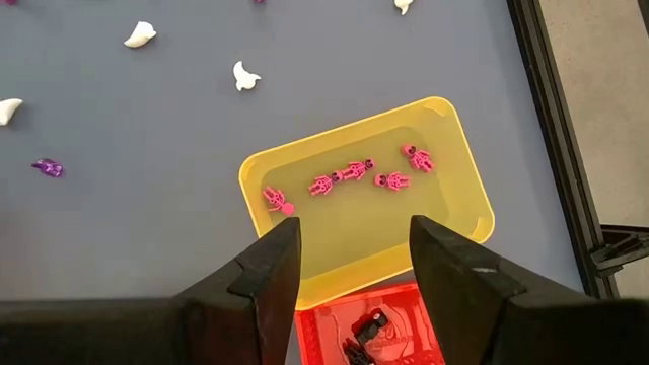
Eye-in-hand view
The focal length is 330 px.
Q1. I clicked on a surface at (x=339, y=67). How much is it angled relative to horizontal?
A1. 0 degrees

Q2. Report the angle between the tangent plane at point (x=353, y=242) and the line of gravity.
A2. 90 degrees

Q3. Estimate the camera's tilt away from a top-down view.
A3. 6 degrees

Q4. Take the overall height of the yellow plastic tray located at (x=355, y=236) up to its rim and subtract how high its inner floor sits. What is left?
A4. 6.1 cm

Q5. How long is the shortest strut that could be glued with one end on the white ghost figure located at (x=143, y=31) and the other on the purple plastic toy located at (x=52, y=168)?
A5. 12.8 cm

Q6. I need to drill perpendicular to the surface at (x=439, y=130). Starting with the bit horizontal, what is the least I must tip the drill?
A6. 2 degrees

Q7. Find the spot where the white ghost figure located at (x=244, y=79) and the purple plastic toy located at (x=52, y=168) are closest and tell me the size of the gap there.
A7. 18.1 cm

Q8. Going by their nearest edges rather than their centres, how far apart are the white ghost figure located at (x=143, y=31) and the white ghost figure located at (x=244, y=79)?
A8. 8.0 cm

